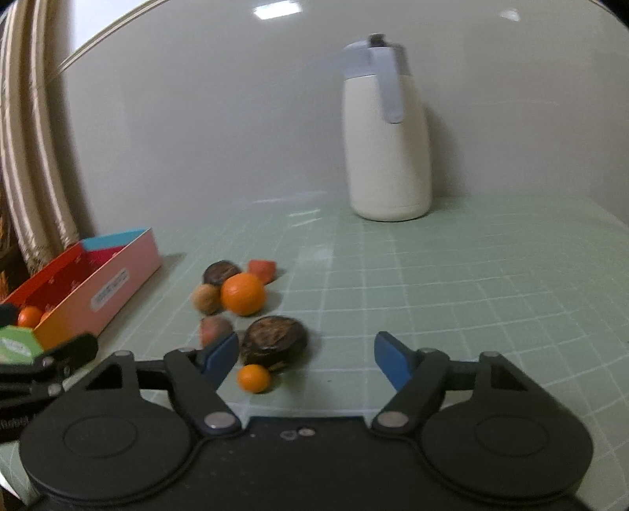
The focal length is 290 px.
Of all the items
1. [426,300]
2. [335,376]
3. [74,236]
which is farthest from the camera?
[74,236]

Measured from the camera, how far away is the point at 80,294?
0.227 metres

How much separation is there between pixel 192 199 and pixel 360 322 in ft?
1.644

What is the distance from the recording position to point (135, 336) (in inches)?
9.62

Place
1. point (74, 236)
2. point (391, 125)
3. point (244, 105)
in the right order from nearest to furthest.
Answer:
point (391, 125), point (244, 105), point (74, 236)

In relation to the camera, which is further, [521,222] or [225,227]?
[225,227]

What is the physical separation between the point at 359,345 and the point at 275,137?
0.429m

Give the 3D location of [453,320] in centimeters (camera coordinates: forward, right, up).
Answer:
(20.7, 11.5, -4.2)

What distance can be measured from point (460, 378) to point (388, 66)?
0.336m

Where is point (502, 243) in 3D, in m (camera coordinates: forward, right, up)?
(0.298, 0.237, 0.028)

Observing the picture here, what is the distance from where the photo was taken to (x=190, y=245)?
17.31 inches

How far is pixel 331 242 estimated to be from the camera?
0.371 m

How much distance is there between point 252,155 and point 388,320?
1.409 ft

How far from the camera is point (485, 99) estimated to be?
0.389 metres

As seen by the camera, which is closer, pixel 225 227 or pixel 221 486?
pixel 221 486

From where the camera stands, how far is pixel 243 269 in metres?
0.338

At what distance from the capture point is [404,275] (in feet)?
0.905

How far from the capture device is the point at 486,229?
0.341 meters

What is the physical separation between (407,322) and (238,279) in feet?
0.473

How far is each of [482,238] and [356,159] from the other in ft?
0.662

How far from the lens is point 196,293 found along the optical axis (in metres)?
0.256

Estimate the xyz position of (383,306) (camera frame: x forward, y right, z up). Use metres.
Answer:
(0.238, 0.064, -0.033)

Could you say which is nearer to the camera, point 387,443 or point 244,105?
point 387,443
